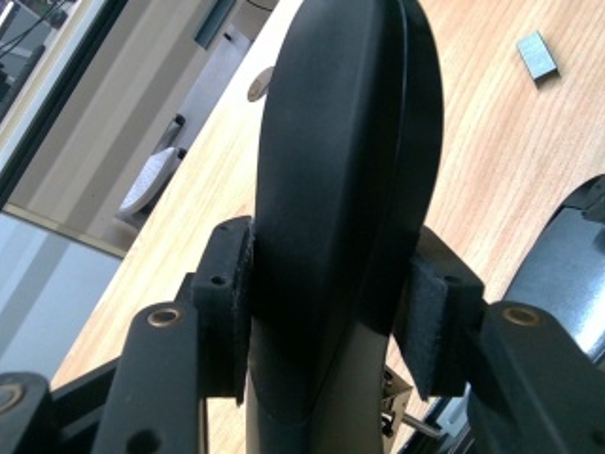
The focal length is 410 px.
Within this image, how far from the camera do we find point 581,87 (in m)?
0.232

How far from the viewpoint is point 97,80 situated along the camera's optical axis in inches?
51.30

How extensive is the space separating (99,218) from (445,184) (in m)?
1.402

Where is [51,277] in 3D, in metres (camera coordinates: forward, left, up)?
(1.300, 0.830, -0.166)

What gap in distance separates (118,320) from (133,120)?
1.131m

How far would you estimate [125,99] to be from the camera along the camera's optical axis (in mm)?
1377

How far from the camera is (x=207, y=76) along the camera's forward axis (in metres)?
2.182

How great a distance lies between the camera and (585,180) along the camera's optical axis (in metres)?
0.211

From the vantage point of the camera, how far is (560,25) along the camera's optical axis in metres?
0.256

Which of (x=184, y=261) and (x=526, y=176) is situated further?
(x=184, y=261)

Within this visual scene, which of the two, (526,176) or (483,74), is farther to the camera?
(483,74)

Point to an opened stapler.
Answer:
(346, 161)

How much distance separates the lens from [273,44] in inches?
19.99

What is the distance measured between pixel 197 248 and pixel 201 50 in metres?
1.288

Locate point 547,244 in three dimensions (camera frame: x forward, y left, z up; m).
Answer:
(0.195, -0.112, -0.008)

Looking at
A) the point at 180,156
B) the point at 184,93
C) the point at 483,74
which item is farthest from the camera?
the point at 180,156

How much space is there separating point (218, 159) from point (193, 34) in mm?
1195

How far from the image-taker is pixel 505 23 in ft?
0.932
